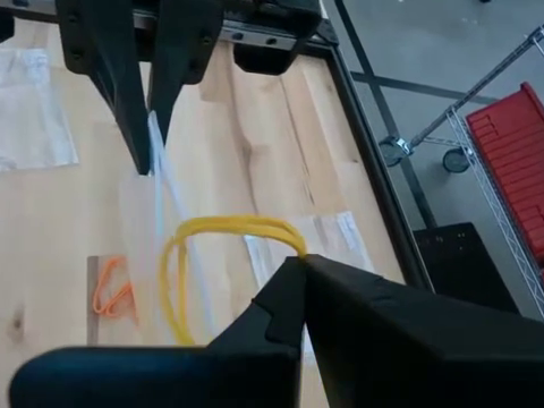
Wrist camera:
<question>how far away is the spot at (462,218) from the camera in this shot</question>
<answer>1.67 m</answer>
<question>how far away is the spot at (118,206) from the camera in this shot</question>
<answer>0.37 m</answer>
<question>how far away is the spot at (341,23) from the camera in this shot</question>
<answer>2.10 m</answer>
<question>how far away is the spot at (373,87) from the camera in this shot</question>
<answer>1.90 m</answer>
